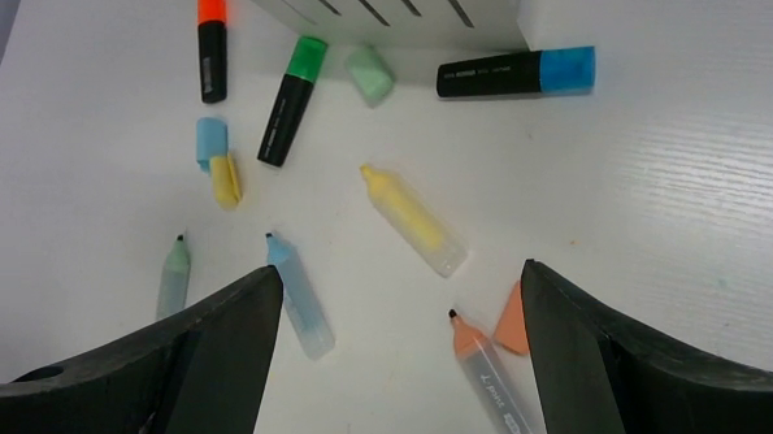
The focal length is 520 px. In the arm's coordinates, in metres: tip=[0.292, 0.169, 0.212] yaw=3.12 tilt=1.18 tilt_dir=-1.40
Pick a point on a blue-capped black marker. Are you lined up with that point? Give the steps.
Blue-capped black marker: at (552, 72)
Spot straight below the gripper: (540, 313)
Gap right in the picture: about 0.024 m
Gap up in the picture: about 0.146 m
Picture right, in the arm's axes = (cos(yaw), sin(yaw)) = (cos(3.12), sin(3.12)) = (-1.000, 0.022)
Picture up, in the arm's axes = (-sin(yaw), cos(yaw)) = (-0.022, -1.000)
Move = gap right * picture right + gap up * picture up = 0.024 * (-1.000, 0.022) + 0.146 * (-0.022, -1.000) = (-0.027, -0.145) m
Target = tip + move = (0.292, 0.169) + (-0.027, -0.145) = (0.265, 0.024) m
Distance to move = sqrt((-0.027)^2 + (-0.145)^2) = 0.147 m
Lined up (within 0.02 m)? 0.147 >= 0.02, so no
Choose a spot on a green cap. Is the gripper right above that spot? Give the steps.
Green cap: at (309, 50)
Spot straight below the gripper: (540, 313)
Gap right in the picture: about -0.160 m
Gap up in the picture: about 0.209 m
Picture right, in the arm's axes = (cos(yaw), sin(yaw)) = (cos(3.12), sin(3.12)) = (-1.000, 0.022)
Picture up, in the arm's axes = (-sin(yaw), cos(yaw)) = (-0.022, -1.000)
Move = gap right * picture right + gap up * picture up = -0.160 * (-1.000, 0.022) + 0.209 * (-0.022, -1.000) = (0.155, -0.213) m
Target = tip + move = (0.292, 0.169) + (0.155, -0.213) = (0.447, -0.044) m
Distance to move = sqrt(0.155^2 + (-0.213)^2) = 0.263 m
Lined up (within 0.02 m)? 0.263 >= 0.02, so no
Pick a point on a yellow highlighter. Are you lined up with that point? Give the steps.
Yellow highlighter: at (439, 247)
Spot straight below the gripper: (540, 313)
Gap right in the picture: about -0.060 m
Gap up in the picture: about 0.044 m
Picture right, in the arm's axes = (cos(yaw), sin(yaw)) = (cos(3.12), sin(3.12)) = (-1.000, 0.022)
Picture up, in the arm's axes = (-sin(yaw), cos(yaw)) = (-0.022, -1.000)
Move = gap right * picture right + gap up * picture up = -0.060 * (-1.000, 0.022) + 0.044 * (-0.022, -1.000) = (0.059, -0.045) m
Target = tip + move = (0.292, 0.169) + (0.059, -0.045) = (0.351, 0.124) m
Distance to move = sqrt(0.059^2 + (-0.045)^2) = 0.074 m
Lined up (within 0.02 m)? 0.074 >= 0.02, so no
